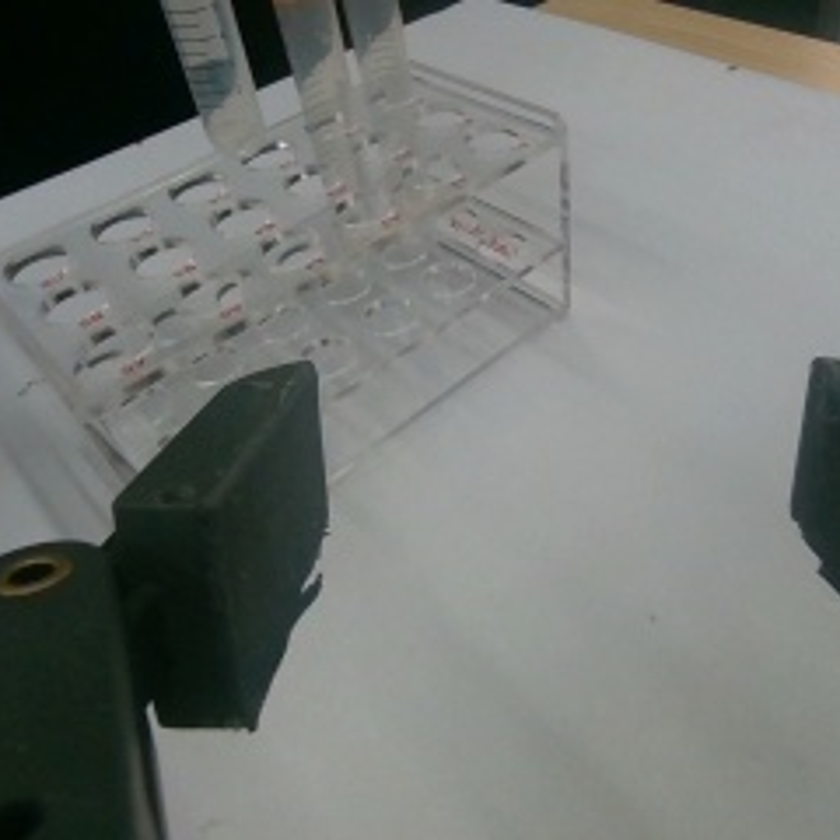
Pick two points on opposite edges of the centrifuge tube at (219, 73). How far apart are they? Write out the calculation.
Real size ≈ 1.5 cm
Opposite edges: (189, 83), (245, 65)
Size in the image = sqrt((245 - 189)^2 + (83 - 65)^2) = 59 px
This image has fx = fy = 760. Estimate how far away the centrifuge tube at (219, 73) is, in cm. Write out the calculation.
Distance from the camera = focal length * real size / size in the image = 760 * 1.5 / 59 = 19.3 cm
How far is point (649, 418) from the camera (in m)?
0.24
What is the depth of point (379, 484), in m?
0.23
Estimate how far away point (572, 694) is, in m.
0.18
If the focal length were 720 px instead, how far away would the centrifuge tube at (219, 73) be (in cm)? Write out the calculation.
Distance from the camera = focal length * real size / size in the image = 720 * 1.5 / 59 = 18.3 cm
